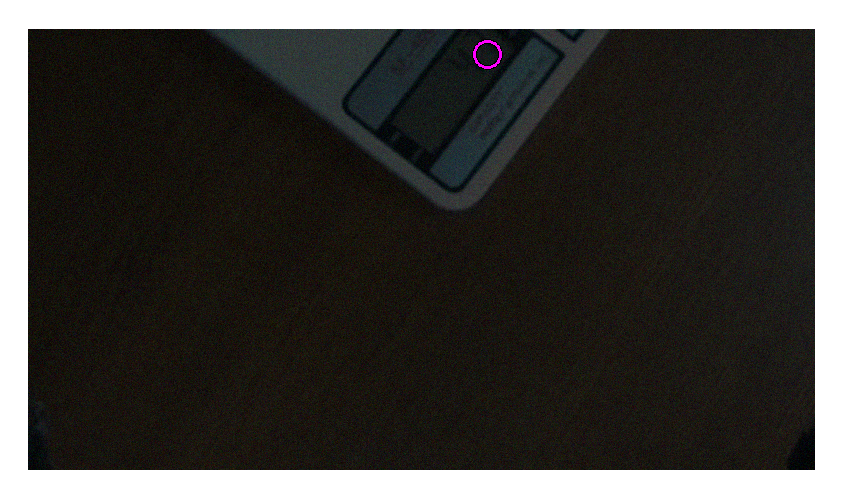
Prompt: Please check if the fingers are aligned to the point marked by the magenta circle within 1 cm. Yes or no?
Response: No.

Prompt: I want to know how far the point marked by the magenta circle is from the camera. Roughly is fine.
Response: 30 cm.

